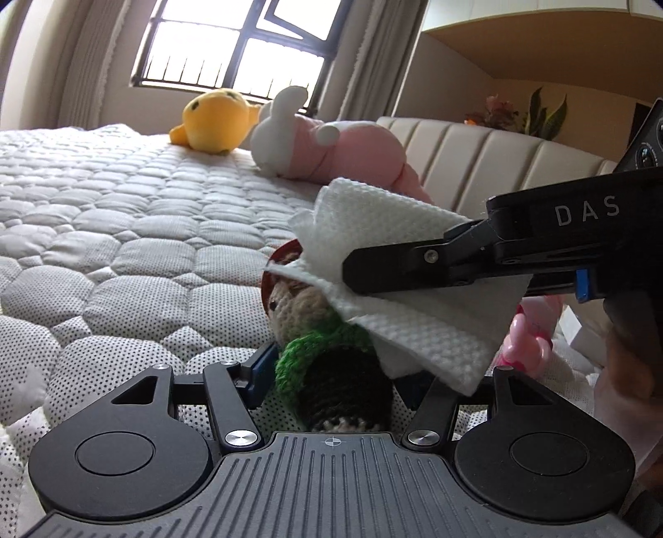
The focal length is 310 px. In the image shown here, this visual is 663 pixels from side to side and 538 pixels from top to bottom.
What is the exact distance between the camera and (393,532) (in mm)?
35

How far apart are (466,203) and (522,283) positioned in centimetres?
75.5

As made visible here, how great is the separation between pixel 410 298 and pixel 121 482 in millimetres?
101

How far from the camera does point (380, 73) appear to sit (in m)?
1.782

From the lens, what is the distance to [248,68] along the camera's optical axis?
1.695 m

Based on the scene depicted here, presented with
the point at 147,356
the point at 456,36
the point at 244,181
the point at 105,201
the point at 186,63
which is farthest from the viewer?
the point at 186,63

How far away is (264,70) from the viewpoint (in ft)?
5.692

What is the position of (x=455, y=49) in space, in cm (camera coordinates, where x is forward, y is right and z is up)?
(114.6, 60.7, 110.1)

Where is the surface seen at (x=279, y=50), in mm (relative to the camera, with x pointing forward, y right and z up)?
(1697, -372, 1523)

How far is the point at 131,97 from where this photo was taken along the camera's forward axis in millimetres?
1456

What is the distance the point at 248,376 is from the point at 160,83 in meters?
2.213

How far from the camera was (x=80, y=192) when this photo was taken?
287 millimetres

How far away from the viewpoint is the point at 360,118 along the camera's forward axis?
185.7 centimetres

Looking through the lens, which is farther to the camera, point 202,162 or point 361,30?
point 361,30

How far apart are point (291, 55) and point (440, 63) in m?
1.099

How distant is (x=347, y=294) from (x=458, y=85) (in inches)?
62.94

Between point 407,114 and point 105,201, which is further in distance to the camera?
point 407,114

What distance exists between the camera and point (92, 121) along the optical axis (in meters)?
1.385

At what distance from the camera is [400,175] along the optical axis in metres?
0.748

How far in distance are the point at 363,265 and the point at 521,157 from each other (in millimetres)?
732

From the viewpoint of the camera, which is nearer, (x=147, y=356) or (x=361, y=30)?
(x=147, y=356)

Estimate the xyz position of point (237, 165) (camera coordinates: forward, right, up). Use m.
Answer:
(0.709, -0.238, 0.264)

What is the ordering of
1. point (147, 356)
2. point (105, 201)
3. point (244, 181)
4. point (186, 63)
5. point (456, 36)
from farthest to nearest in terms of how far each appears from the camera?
point (186, 63), point (456, 36), point (244, 181), point (105, 201), point (147, 356)
